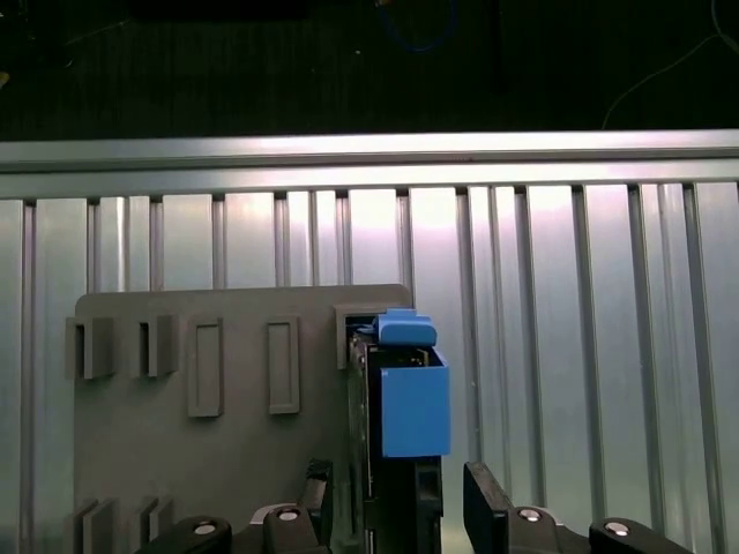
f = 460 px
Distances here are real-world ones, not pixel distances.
The vector from the spot at pixel (452, 341) to the spot at pixel (342, 167) has a length of 13.3 cm.
The distance between the lens and the spot at pixel (633, 433) is 29.9 cm.
The estimated depth of the spot at pixel (670, 69) from the camera is 120.0 cm.
